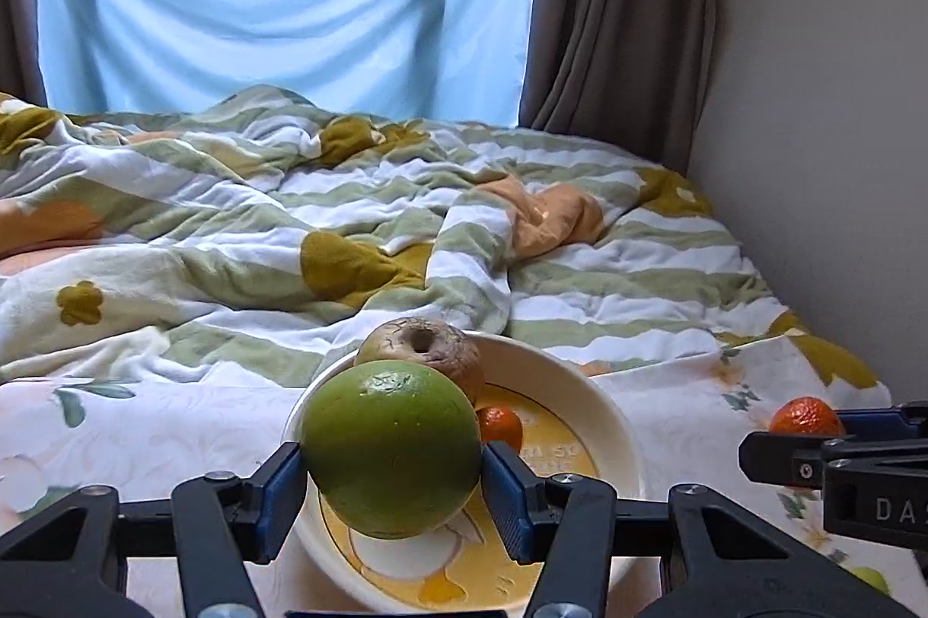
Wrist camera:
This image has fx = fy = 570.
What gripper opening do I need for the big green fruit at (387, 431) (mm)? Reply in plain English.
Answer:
Measured across, the big green fruit at (387, 431) comes to 43 millimetres.
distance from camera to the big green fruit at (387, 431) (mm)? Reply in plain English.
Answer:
The big green fruit at (387, 431) is at a depth of 130 millimetres.
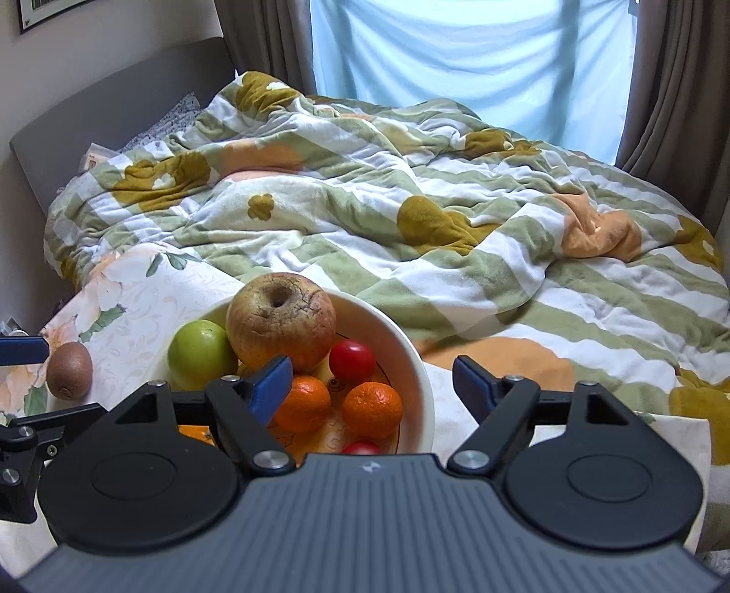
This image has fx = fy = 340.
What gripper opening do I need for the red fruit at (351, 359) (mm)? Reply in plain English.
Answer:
Measured across, the red fruit at (351, 359) comes to 30 millimetres.
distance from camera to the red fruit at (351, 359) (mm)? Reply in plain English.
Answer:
The red fruit at (351, 359) is at a depth of 207 millimetres.
